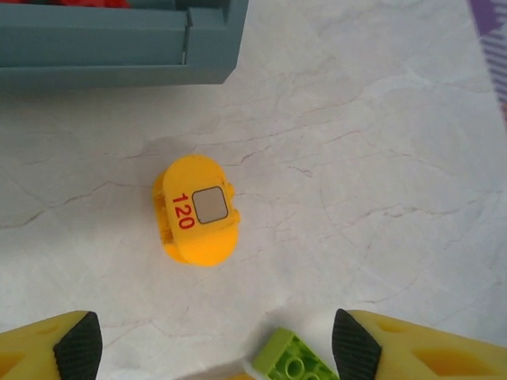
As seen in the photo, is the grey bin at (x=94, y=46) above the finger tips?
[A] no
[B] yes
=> B
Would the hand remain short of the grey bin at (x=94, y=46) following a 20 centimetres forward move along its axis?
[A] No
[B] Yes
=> A
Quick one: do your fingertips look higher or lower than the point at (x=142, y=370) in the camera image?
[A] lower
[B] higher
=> B
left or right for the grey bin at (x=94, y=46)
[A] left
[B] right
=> A
